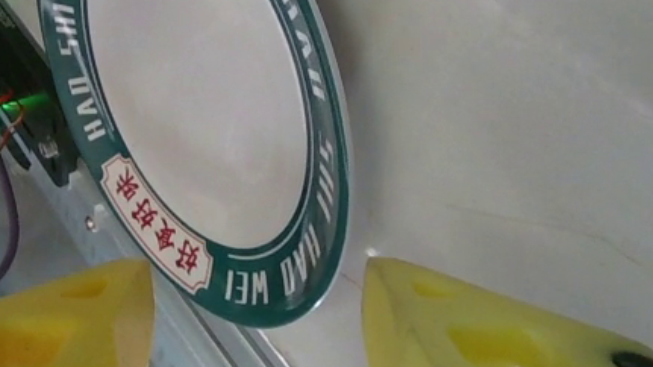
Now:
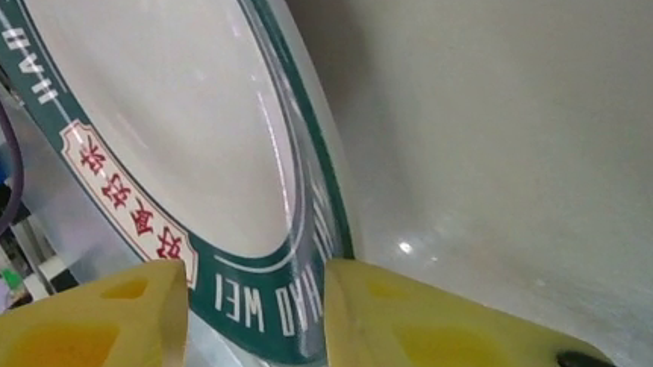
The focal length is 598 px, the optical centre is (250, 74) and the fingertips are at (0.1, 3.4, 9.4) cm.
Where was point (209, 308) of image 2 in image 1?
[219, 300]
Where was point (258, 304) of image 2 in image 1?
[264, 282]
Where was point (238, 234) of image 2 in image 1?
[251, 229]
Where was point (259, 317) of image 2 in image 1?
[264, 293]
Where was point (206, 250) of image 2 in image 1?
[221, 252]
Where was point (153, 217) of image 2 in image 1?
[175, 233]
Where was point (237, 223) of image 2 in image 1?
[251, 221]
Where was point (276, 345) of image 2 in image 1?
[278, 308]
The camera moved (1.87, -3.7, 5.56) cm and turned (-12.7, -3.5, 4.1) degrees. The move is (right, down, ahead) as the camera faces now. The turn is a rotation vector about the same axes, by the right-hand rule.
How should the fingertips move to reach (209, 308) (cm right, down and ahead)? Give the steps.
Same point in image 1: (219, 300)
Lens distortion: small
Without the rotation = (219, 300) rotated by (12.7, 3.5, -4.1) degrees = (267, 158)
Disparity in y = 158 - 308 = -150 px
Pixels from centre = 158 - 74 = 84 px
Depth = (focal length × move down - pixels from centre × move ahead) / disparity = (598 × (-3.7) - 84 × 5.56) / (-150) = (-2212.6 - 467.04) / (-150) = -2679.64 / (-150) = 17.9 cm
Right of the camera = (x - centre x) × depth / focal length = (209 - 250) × 17.9 / 598 = -1.2 cm
Down from the camera = (y - centre y) × depth / focal length = (308 - 74) × 17.9 / 598 = 7.0 cm
From the fingertips = (right, down, depth) - fingertips = (-1.2, 7.0, 17.9) - (0.1, 3.4, 9.4) = (-1.3, 3.6, 8.5) cm
Between the fingers? no
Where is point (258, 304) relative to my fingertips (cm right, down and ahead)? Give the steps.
Same point in image 1: (264, 282)
Lens distortion: small
Without the rotation = (264, 282) rotated by (12.7, 3.5, -4.1) degrees = (309, 140)
Disparity in y = 140 - 304 = -164 px
Pixels from centre = 140 - 74 = 66 px
Depth = (focal length × move down - pixels from centre × move ahead) / disparity = (598 × (-3.7) - 66 × 5.56) / (-164) = (-2212.6 - 366.96) / (-164) = -2579.56 / (-164) = 15.7 cm
Right of the camera = (x - centre x) × depth / focal length = (258 - 250) × 15.7 / 598 = 0.2 cm
Down from the camera = (y - centre y) × depth / focal length = (304 - 74) × 15.7 / 598 = 6.0 cm
From the fingertips = (right, down, depth) - fingertips = (0.2, 6.0, 15.7) - (0.1, 3.4, 9.4) = (0.1, 2.6, 6.3) cm
Between the fingers? no
